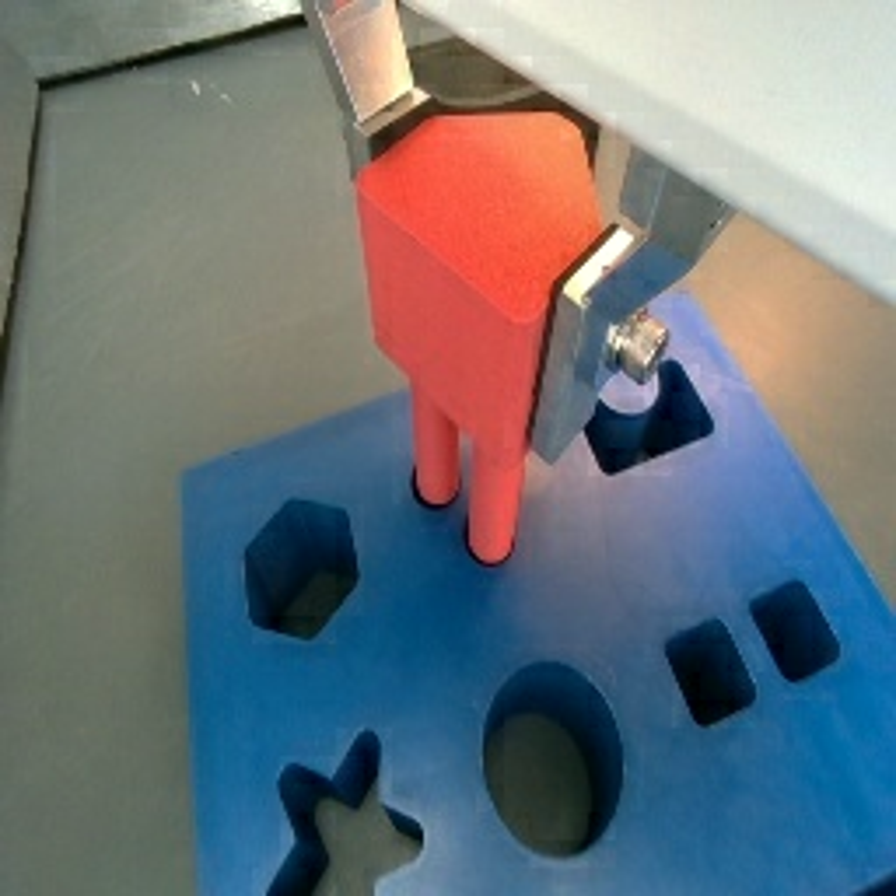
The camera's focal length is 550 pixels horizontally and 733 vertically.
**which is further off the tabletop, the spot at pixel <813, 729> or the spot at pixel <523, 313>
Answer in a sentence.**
It's the spot at pixel <523, 313>.

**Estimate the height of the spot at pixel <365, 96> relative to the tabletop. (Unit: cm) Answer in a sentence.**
It's 15.5cm up.

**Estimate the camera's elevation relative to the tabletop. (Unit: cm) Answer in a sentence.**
The camera is at 22.8cm.

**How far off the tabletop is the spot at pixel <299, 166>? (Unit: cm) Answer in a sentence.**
It's 0.0cm up.

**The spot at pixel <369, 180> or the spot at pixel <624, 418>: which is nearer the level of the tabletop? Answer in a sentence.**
It's the spot at pixel <624, 418>.

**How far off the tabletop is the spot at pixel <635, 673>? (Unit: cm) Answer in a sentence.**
It's 4.9cm up.

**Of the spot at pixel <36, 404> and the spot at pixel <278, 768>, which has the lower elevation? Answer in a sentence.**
The spot at pixel <36, 404> is lower.

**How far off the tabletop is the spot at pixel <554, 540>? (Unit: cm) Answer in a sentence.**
It's 5.0cm up.

